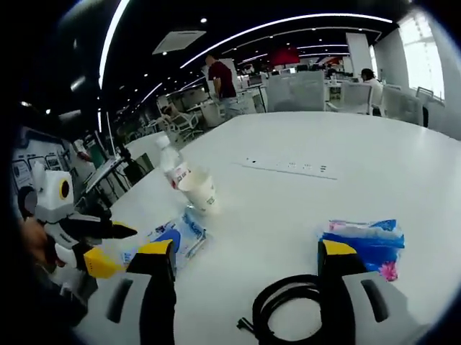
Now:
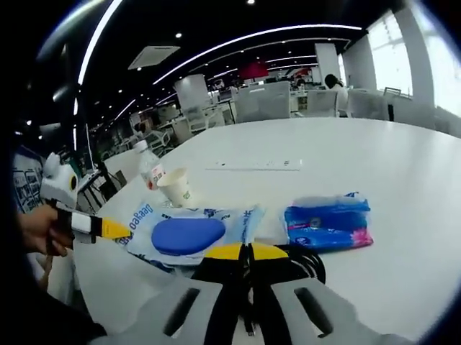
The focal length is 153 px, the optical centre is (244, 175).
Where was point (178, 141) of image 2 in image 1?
[207, 124]
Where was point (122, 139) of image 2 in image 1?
[149, 121]
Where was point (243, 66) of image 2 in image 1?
[274, 51]
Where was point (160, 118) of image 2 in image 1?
[189, 101]
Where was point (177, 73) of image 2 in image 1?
[204, 57]
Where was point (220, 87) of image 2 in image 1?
[249, 72]
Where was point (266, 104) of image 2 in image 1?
[299, 94]
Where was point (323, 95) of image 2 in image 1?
[356, 88]
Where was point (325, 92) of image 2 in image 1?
[358, 85]
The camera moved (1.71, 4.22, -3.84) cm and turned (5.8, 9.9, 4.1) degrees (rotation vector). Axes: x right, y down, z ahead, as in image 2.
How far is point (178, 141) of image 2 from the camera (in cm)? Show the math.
Same point in image 1: (207, 124)
Lens distortion: too large to triangulate
Depth by eye ≈ 404.2 cm
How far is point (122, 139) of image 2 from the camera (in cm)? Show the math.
Same point in image 1: (149, 121)
Lens distortion: too large to triangulate
Depth by eye ≈ 442.1 cm
